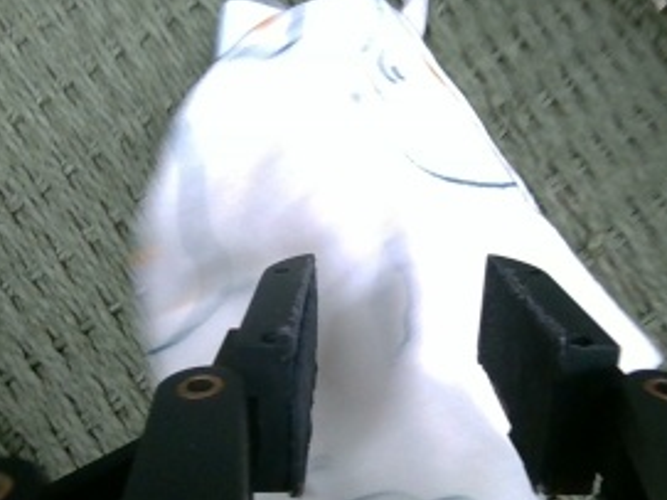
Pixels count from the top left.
Q: depth of pixel (30, 323)
Report lengths in centimeters.
A: 18.4
Q: At what distance from the camera does pixel (109, 198) appear? Report lengths in centimeters.
A: 18.6
Q: Would you say pixel (281, 52) lies more than 38 centimetres from where the camera is? Write 1 for yes and 0 for no.
A: 0
Q: Estimate the camera's range to pixel (94, 171). Report lengths in centimeters.
A: 18.8
Q: how far away is pixel (663, 217) from the camera in this shot
Report lengths in centimeters.
A: 17.2
Q: Where along the depth axis is pixel (235, 176), counting from the camera? Report lengths in centimeters.
A: 17.4
Q: please estimate depth for pixel (643, 146)
Report lengths in centimeters.
A: 17.5
